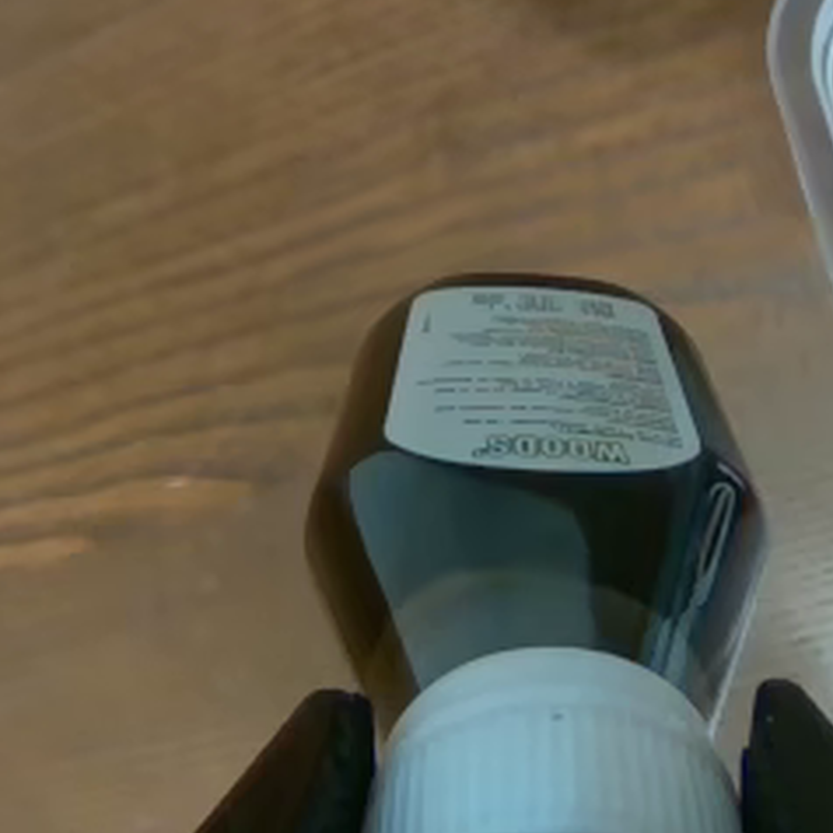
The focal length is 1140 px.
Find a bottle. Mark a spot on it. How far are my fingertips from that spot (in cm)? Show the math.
Where the fingertips would meet: pixel (516, 747), depth ≈ 9.5 cm
Bottle: pixel (537, 505), depth ≈ 12.1 cm
Ahead = object depth − fingertip depth = 12.1 − 9.5 = 2.6 cm
Right of the fingertips ≈ 0.2 cm
Down from the fingertips ≈ -1.7 cm
Distance = √(ahead² + right² + down²) = √(2.6² + 0.2² + (-1.7)²) = 3.1 cm
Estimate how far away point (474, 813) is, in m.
0.08
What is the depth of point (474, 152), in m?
0.31
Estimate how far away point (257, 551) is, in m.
0.34
